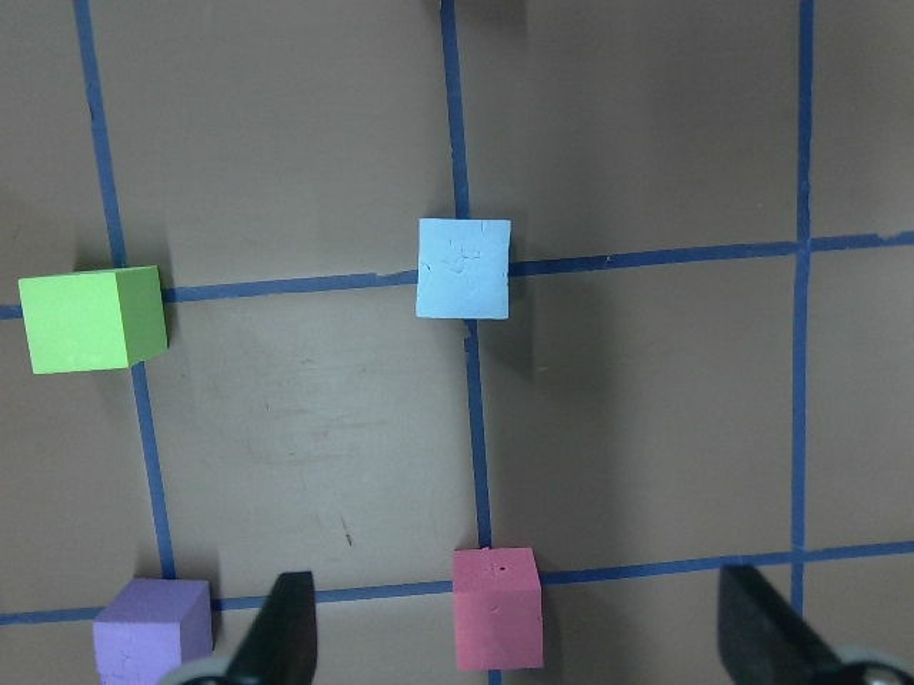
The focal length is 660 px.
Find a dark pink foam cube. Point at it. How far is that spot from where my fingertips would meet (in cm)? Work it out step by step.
Where the fingertips would meet: pixel (512, 582), depth: about 16.0 cm
Dark pink foam cube: pixel (496, 581), depth: about 46.3 cm
Forward = object depth - fingertip depth = 46.3 - 16.0 = 30.3 cm
Right of the fingertips: about 1.2 cm
Down from the fingertips: about 10.8 cm
Total distance = sqrt(forward^2 + right^2 + down^2) = sqrt(30.3^2 + 1.2^2 + 10.8^2) = 32.2 cm
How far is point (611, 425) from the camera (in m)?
0.489
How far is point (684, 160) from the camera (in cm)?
45.7
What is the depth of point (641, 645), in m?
0.519
